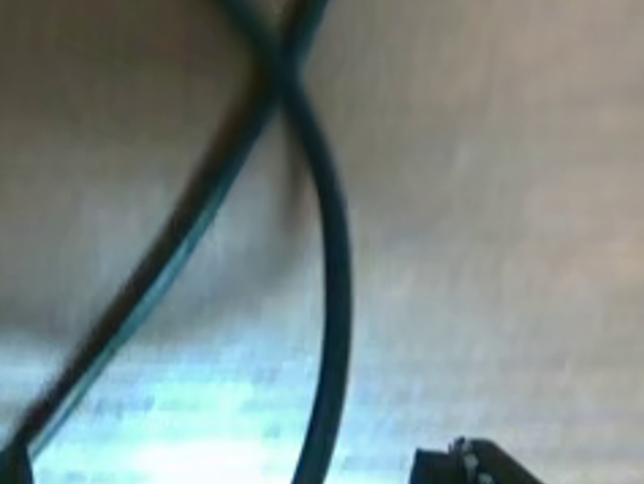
Input: closest to cam between the point at (14, 96) and the point at (577, 74)?
Output: The point at (14, 96), by the look of it.
Input: What is the depth value of the point at (639, 85)?
Output: Maybe 17.0cm.
Input: which of the point at (270, 104) and the point at (623, 371) does the camera see from farther away
Output: Looks like the point at (623, 371).
Input: What is the distance between the camera and the point at (430, 153)?
Output: It's 16.2cm away.
Input: distance camera the point at (425, 180)
Output: That's 16.2cm.
Input: Distance of the point at (430, 153) relative to the point at (14, 96)?
Output: Roughly 7.4cm.
Input: How far apart are the point at (639, 85) and the point at (425, 180) in real space, point to point?
Output: About 4.5cm, straight-line.
